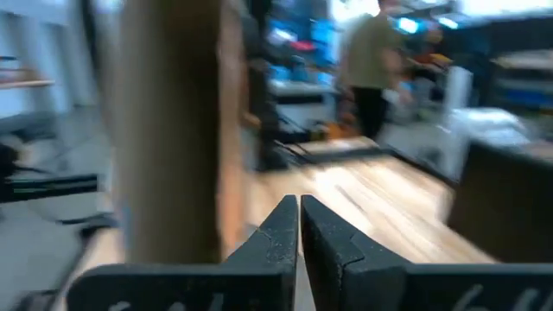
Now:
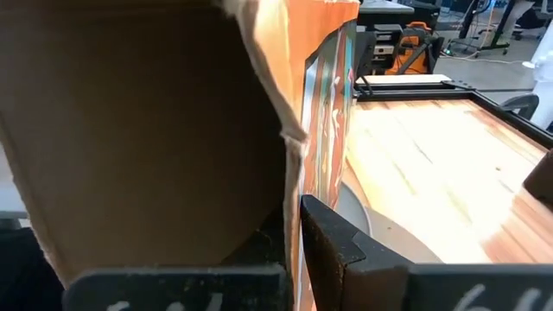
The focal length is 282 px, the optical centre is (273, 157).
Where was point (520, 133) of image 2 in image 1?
[436, 179]
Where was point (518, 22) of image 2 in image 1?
[428, 96]
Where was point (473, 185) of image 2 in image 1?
[402, 227]
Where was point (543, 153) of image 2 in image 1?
[455, 193]
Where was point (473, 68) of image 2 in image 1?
[404, 135]
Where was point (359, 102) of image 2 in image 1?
[298, 168]
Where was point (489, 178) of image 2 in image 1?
[415, 219]
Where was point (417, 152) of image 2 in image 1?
[352, 205]
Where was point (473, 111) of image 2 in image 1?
[397, 165]
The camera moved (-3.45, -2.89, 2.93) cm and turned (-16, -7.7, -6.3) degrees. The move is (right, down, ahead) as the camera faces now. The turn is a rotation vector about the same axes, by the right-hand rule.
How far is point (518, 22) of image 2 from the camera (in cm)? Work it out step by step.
Same point in image 1: (428, 96)
Lens distortion: small
With the camera's turn undone = (428, 96) rotated by (16, 7.7, 6.3) degrees = (514, 19)
Disparity in x = 514 - 518 = -4 px, too small to triangulate
Depth by eye ≈ 398.3 cm
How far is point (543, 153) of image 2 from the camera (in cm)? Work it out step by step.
Same point in image 1: (455, 193)
Lens distortion: small
With the camera's turn undone = (455, 193) rotated by (16, 7.7, 6.3) degrees = (511, 137)
Disparity in x = 511 - 543 = -32 px
Pixels from centre = 511 - 273 = 238 px
Depth = (focal length × move right - pixels from centre × move ahead) / disparity = (282 × (-3.45) - 238 × 2.93) / (-32) = (-972.9 - 697.34) / (-32) = -1670.24 / (-32) = 52.2 cm
